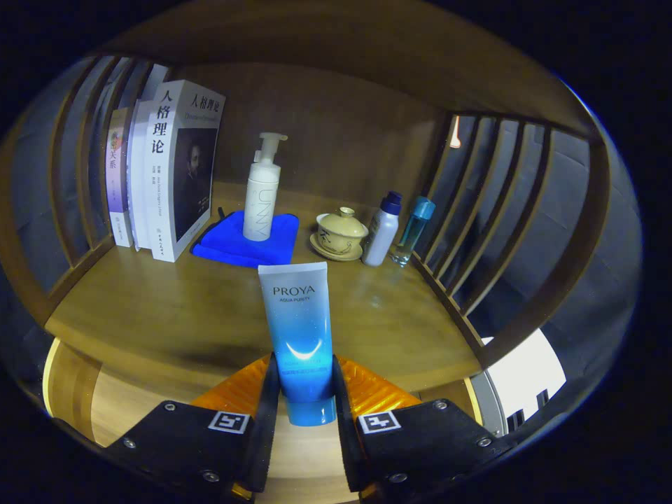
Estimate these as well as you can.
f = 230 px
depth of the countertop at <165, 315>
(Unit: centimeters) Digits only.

17.5

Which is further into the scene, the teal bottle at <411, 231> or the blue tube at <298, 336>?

teal bottle

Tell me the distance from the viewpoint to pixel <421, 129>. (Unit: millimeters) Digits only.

352

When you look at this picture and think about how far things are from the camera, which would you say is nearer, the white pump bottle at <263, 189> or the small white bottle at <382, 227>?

white pump bottle

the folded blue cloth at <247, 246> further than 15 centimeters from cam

Yep

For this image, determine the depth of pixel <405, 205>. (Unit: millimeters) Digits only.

448

